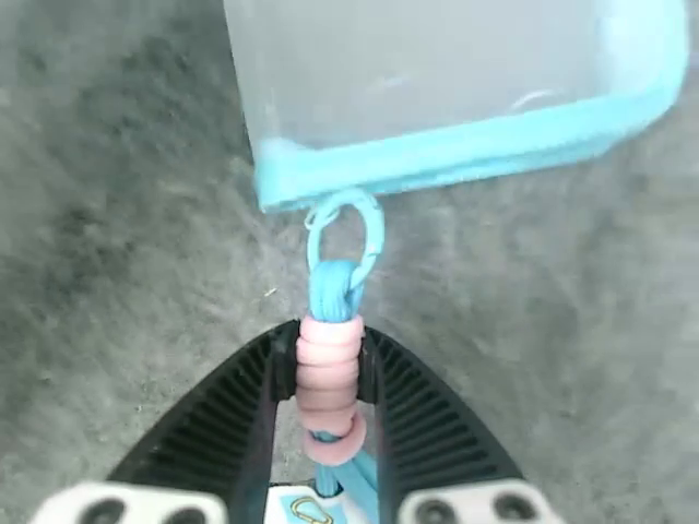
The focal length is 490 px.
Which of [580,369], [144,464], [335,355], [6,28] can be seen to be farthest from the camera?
[580,369]

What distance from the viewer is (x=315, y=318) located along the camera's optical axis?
0.425ft

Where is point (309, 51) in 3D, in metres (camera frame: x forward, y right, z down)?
(0.162, -0.016, -0.069)

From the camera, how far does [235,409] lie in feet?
0.326

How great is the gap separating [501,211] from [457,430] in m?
0.101

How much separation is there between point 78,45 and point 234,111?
0.051 m

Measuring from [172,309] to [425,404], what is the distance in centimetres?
10.1

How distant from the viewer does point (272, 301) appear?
0.170m

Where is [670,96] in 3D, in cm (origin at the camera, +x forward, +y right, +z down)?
(17.6, 11.0, -5.9)

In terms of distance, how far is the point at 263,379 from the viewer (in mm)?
111

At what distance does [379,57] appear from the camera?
16.5 centimetres

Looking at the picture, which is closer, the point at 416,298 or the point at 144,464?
the point at 144,464

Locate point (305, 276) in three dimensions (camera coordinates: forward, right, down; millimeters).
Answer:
(171, -19, 5)

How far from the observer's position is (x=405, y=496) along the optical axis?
0.264ft

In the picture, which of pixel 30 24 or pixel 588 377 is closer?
pixel 30 24

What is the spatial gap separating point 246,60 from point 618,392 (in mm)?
180

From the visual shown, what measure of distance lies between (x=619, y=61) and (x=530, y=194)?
0.055 metres

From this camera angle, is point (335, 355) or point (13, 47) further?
point (13, 47)

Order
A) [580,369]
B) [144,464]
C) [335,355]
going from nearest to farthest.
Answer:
[144,464], [335,355], [580,369]

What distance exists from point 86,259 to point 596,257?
0.584 ft

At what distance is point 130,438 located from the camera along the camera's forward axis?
0.170 m

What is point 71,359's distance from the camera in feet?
0.545

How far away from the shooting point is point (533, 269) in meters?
0.179
